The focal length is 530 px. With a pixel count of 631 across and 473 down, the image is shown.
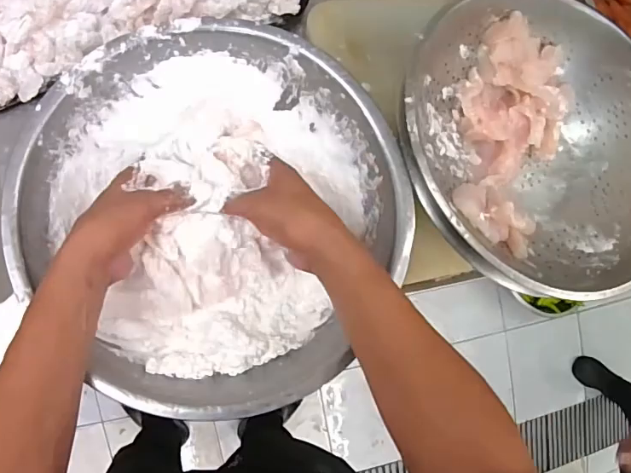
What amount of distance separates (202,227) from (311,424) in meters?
1.078

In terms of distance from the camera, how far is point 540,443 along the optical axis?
5.288 feet

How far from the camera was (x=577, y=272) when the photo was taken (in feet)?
1.662

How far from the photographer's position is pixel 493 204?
543mm

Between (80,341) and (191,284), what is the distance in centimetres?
11.8

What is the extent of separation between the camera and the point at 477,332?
60.70 inches

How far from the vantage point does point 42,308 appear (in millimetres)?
357

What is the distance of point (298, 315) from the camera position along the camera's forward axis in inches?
20.75

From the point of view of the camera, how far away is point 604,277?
48.6 centimetres

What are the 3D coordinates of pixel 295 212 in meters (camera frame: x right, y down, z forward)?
(-0.016, -0.020, 0.437)

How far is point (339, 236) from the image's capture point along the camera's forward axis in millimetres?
424

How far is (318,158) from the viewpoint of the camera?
560 mm

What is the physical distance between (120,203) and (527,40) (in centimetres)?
46.3

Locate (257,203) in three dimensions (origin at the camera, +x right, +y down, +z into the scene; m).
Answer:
(-0.049, -0.028, 0.444)

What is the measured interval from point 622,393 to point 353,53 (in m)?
1.317

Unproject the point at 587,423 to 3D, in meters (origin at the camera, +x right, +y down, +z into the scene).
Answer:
(0.986, 0.599, 1.595)
